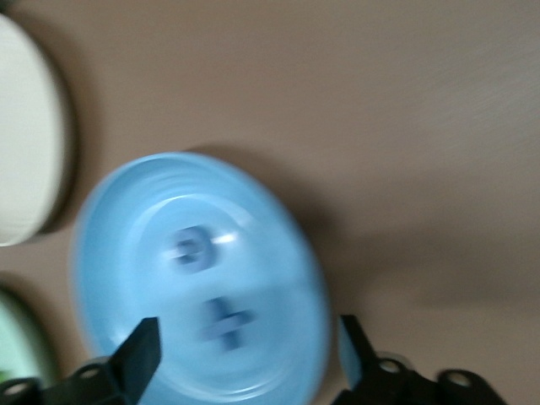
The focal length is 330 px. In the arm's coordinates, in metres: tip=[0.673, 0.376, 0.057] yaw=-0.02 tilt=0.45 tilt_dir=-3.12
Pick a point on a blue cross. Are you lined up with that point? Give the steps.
Blue cross: at (228, 321)
Spot straight below the gripper: (283, 292)
Gap right in the picture ≈ -0.038 m
Gap up in the picture ≈ -0.026 m
Picture right, in the arm's axes = (cos(yaw), sin(yaw)) = (cos(-0.02), sin(-0.02)) = (1.000, -0.020)
Picture up, in the arm's axes = (-sin(yaw), cos(yaw)) = (0.020, 1.000)
Move = gap right × picture right + gap up × picture up = -0.038 × (1.000, -0.020) + (-0.026) × (0.020, 1.000) = (-0.039, -0.025) m
New position = tip + move = (0.673, 0.376) + (-0.039, -0.025) = (0.634, 0.351) m
Distance to move = √((-0.039)² + (-0.025)²) = 0.046 m
Lined up (within 0.02 m)? 0.046 ≥ 0.02, so no
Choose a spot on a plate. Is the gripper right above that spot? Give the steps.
Plate: at (184, 242)
Spot straight below the gripper: (283, 292)
Gap right in the picture ≈ -0.073 m
Gap up in the picture ≈ 0.026 m
Picture right, in the arm's axes = (cos(yaw), sin(yaw)) = (cos(-0.02), sin(-0.02)) = (1.000, -0.020)
Picture up, in the arm's axes = (-sin(yaw), cos(yaw)) = (0.020, 1.000)
Move = gap right × picture right + gap up × picture up = -0.073 × (1.000, -0.020) + 0.026 × (0.020, 1.000) = (-0.072, 0.027) m
New position = tip + move = (0.673, 0.376) + (-0.072, 0.027) = (0.601, 0.403) m
Distance to move = √((-0.072)² + 0.027²) = 0.077 m
Lined up (within 0.02 m)? 0.077 ≥ 0.02, so no
